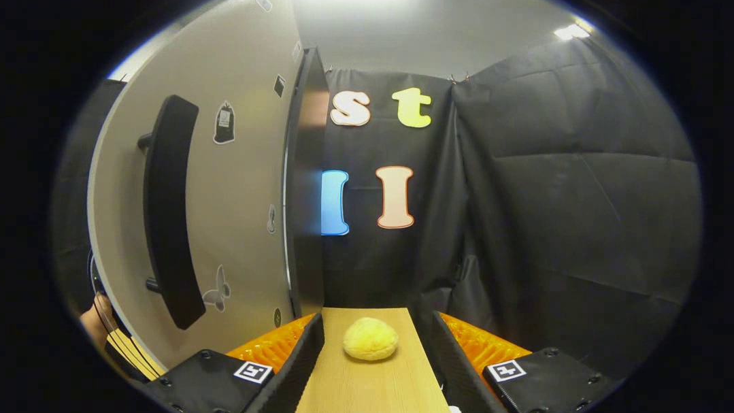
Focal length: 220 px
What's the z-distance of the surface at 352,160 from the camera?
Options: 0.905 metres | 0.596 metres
0.905 metres
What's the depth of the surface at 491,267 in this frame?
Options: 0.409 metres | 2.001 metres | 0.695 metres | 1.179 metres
0.695 metres
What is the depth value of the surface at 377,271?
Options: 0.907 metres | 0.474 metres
0.907 metres
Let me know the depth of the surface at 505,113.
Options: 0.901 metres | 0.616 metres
0.616 metres
